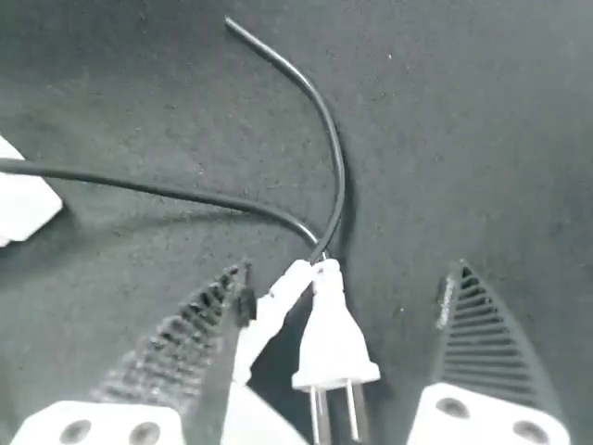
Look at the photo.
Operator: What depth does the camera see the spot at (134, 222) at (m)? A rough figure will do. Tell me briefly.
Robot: It's about 0.15 m away.
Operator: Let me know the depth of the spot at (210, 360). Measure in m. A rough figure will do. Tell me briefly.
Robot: The spot at (210, 360) sits about 0.09 m away.
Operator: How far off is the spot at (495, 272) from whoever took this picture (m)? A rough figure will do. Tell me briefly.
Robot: Approximately 0.14 m.
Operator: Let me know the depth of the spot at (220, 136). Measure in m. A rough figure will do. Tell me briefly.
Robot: Approximately 0.16 m.
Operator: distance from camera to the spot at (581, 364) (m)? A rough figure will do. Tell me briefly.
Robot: I'd say 0.13 m.
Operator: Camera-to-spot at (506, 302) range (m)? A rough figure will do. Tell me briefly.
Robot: Close to 0.13 m.
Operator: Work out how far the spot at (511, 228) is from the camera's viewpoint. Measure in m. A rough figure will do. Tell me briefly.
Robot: Approximately 0.14 m.
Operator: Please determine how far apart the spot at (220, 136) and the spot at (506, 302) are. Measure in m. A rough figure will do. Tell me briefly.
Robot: Looks like 0.11 m.
